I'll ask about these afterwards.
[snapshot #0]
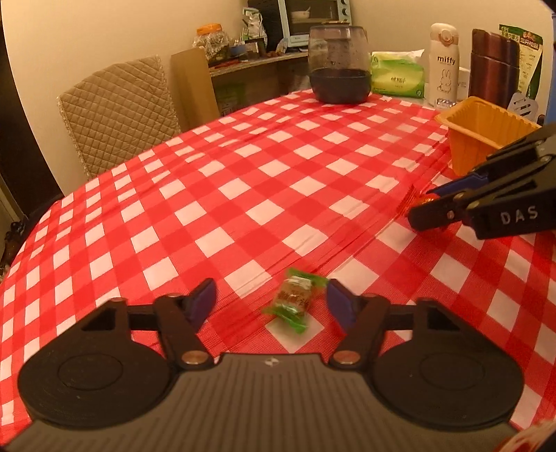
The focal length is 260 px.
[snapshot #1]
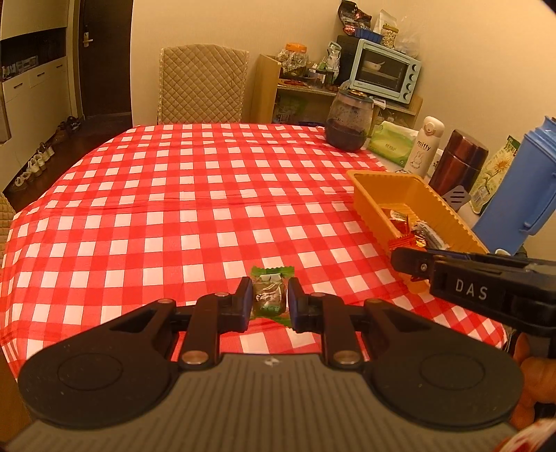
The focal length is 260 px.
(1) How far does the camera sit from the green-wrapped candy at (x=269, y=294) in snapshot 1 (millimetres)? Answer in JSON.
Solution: {"estimate_mm": 137}
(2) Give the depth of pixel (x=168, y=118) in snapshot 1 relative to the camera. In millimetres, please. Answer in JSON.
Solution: {"estimate_mm": 1138}
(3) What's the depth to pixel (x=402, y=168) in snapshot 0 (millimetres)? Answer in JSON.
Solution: {"estimate_mm": 262}
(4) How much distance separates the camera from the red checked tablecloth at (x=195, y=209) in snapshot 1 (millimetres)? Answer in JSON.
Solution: {"estimate_mm": 414}
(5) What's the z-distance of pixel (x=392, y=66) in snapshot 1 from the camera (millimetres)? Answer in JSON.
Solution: {"estimate_mm": 1148}
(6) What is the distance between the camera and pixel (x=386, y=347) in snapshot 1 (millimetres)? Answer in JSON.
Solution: {"estimate_mm": 66}
